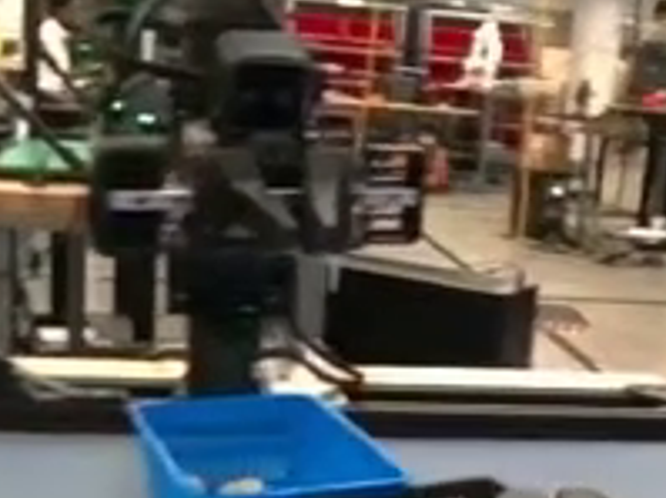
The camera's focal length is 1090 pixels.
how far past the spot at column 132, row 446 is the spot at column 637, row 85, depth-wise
about 463.9 cm
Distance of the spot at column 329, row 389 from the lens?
about 83.5 cm
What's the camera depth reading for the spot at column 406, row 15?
about 538.4 cm
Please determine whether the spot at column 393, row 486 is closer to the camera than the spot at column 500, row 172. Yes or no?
yes
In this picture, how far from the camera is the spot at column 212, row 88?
about 64.3 cm
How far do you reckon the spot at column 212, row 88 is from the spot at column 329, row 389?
about 28.3 cm
